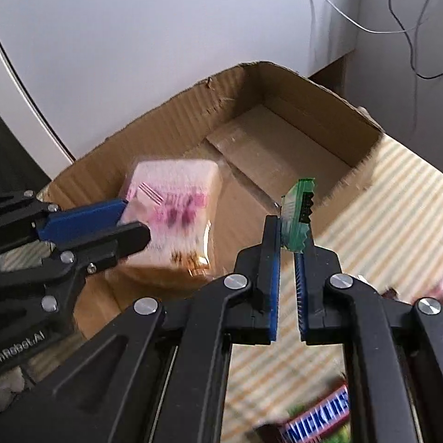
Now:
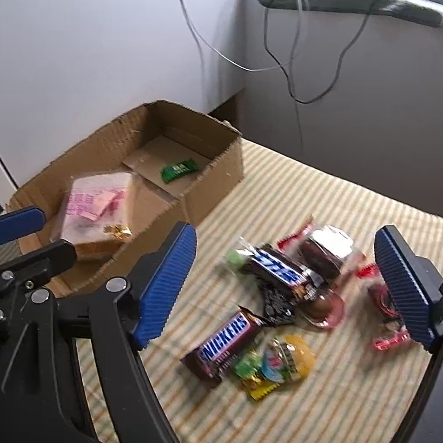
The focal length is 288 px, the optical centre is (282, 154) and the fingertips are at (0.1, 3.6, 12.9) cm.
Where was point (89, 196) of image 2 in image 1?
[156, 193]
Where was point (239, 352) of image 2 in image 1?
[330, 434]
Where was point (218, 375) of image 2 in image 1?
out of view
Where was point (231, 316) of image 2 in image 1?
[330, 387]
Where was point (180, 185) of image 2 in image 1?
[283, 184]
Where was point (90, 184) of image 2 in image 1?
[159, 173]
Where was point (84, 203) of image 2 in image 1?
[148, 201]
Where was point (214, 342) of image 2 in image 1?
[304, 424]
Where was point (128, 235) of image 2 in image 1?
[206, 268]
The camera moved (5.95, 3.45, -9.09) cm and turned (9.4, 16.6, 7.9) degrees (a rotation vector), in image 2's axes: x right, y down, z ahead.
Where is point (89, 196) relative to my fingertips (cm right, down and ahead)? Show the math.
In image 1: (156, 193)
Lens distortion: noticeable, but triangulation still works here
Without the rotation = (156, 193) rotated by (-9.4, -16.6, -7.9) degrees = (41, 285)
Parallax in y = 285 - 196 = 89 px
Pixels from centre = 285 - 154 = 131 px
Depth = (focal length * move down - pixels from centre * move ahead) / parallax = (288 * 3.45 - 131 * (-9.09)) / 89 = (993.6 - (-1190.79)) / 89 = 2184.39 / 89 = 24.5 cm
Right of the camera ≈ -19.9 cm
Down from the camera ≈ 4.4 cm
Offset = (right, down, depth) - fingertips = (-19.9, 4.4, 24.5) - (0.1, 3.6, 12.9) = (-20.0, 0.8, 11.6) cm
Between the fingers? no
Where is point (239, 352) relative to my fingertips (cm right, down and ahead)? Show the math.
In image 1: (330, 434)
Lens distortion: too large to triangulate
Depth ≈ 18.0 cm
Right of the camera ≈ -3.3 cm
Down from the camera ≈ 15.2 cm
Offset = (right, down, depth) - fingertips = (-3.3, 15.2, 18.0) - (0.1, 3.6, 12.9) = (-3.4, 11.6, 5.1) cm
Between the fingers? no
